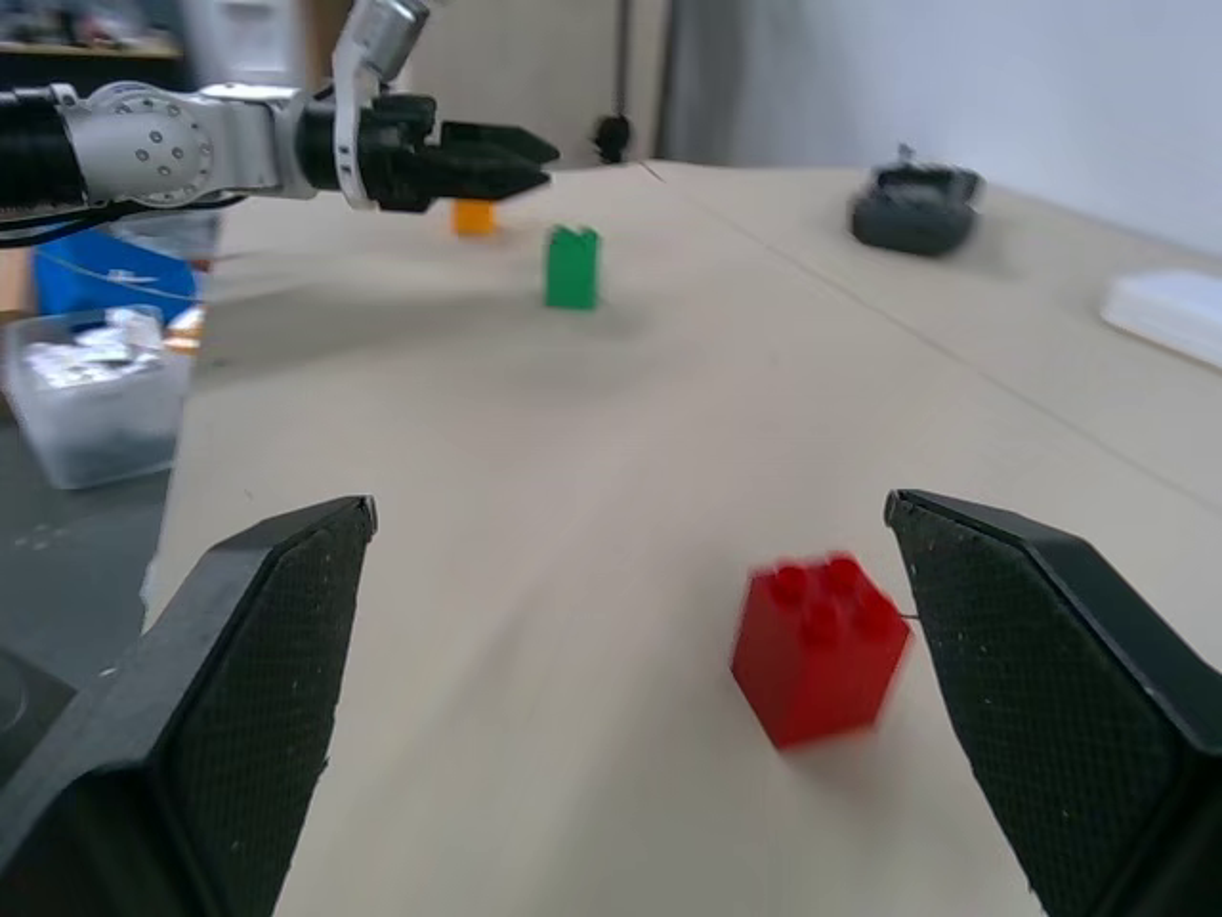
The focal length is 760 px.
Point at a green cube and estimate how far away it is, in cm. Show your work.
Position in the image: (575, 247)
Endpoints: (572, 230), (572, 308)
Span in the image = 308 - 230 = 78 px
Actual span ≈ 4.5 cm
Distance = focal length * actual span / span in the image = 760 * 4.5 / 78 = 43.8 cm
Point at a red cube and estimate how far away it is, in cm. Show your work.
Position in the image: (821, 635)
Endpoints: (798, 564), (843, 732)
Span in the image = sqrt((843 - 798)^2 + (732 - 564)^2) = 174 px
Actual span ≈ 4.6 cm
Distance = focal length * actual span / span in the image = 760 * 4.6 / 174 = 20.1 cm
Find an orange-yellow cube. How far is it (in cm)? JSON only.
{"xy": [482, 218], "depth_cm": 54.7}
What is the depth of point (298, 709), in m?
0.076
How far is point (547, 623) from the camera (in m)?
0.236
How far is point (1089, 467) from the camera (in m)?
0.326
